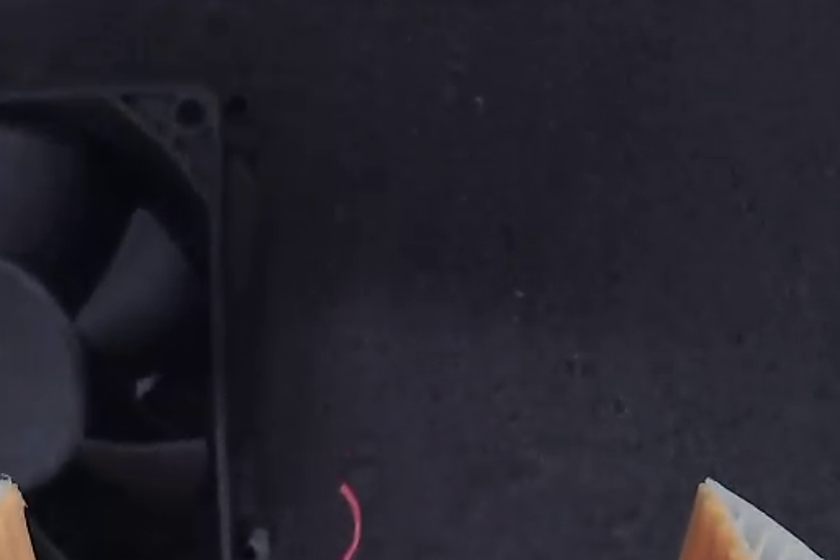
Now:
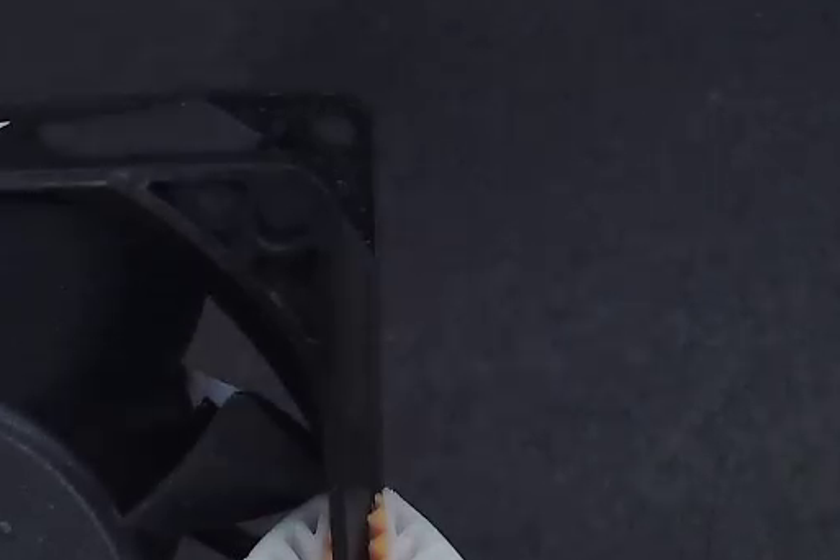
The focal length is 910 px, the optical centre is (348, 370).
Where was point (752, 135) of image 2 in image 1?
[752, 341]
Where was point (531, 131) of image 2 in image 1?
[415, 296]
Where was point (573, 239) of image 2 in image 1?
[453, 461]
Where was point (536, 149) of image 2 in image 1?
[418, 324]
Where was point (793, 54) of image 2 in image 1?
[838, 228]
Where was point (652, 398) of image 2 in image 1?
out of view
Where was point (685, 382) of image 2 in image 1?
out of view
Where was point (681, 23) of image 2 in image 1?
[683, 159]
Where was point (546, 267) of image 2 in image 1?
[405, 492]
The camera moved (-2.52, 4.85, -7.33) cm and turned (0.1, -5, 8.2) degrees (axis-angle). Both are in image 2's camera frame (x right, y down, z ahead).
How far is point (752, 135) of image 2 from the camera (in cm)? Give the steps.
Same point in image 1: (752, 341)
Lens distortion: too large to triangulate
Estimated depth ≈ 21.9 cm
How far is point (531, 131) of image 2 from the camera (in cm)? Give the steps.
Same point in image 1: (415, 296)
Lens distortion: too large to triangulate
Estimated depth ≈ 23.0 cm
